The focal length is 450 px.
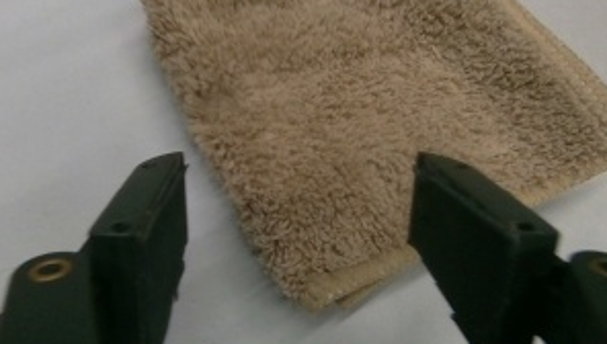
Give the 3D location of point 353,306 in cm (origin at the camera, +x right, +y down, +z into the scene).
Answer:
(1.4, 4.0, 13.6)

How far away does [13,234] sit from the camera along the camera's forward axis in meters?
0.124

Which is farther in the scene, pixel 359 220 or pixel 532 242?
pixel 359 220

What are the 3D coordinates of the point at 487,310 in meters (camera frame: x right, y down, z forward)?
(0.030, 0.023, 0.078)

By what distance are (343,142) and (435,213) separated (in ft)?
0.172

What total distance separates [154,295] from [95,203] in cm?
7.3

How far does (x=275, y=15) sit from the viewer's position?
0.520 ft

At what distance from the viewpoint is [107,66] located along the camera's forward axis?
0.510 ft

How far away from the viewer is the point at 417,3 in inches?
6.57

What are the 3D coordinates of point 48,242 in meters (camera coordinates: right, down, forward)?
(-0.076, 0.021, 0.125)

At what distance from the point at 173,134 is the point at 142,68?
0.100 ft

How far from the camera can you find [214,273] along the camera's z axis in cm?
13.2

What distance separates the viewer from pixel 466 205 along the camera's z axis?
0.271 feet

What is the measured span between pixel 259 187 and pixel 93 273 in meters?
0.070

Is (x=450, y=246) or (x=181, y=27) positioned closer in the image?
(x=450, y=246)

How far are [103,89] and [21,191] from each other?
0.045m

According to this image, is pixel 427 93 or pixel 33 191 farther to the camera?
pixel 427 93

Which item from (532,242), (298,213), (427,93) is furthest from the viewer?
(427,93)

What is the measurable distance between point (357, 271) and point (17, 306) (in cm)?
8.7

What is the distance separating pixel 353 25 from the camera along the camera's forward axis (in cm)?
16.1

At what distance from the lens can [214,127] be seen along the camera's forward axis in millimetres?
140

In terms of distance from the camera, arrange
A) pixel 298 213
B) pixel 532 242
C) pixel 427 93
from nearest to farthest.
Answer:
pixel 532 242 → pixel 298 213 → pixel 427 93

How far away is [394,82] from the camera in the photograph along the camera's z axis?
0.153 metres
